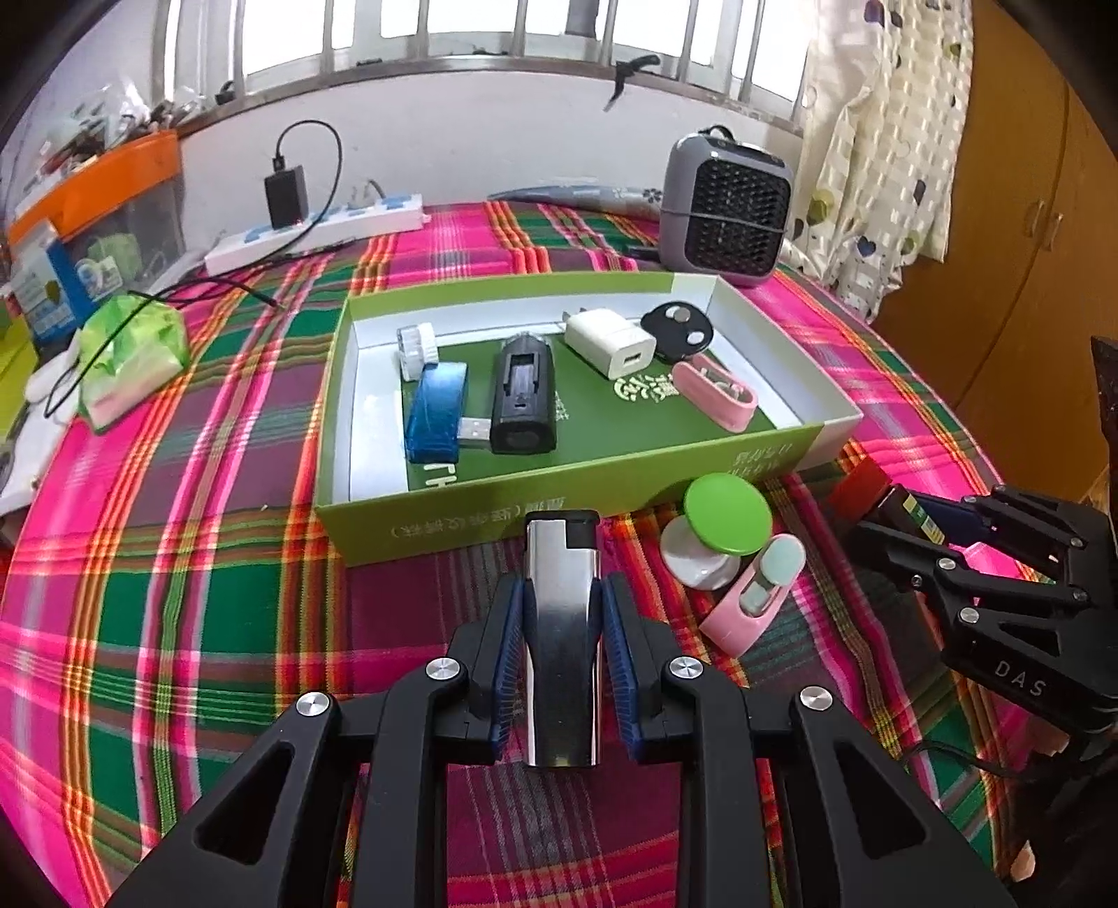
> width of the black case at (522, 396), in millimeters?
25mm
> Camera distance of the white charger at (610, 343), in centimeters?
20.9cm
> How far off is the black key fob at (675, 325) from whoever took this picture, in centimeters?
23.7cm
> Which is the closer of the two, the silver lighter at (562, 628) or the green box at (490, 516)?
the silver lighter
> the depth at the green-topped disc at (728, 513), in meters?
0.136m
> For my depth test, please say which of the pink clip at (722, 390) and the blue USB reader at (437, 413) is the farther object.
the pink clip
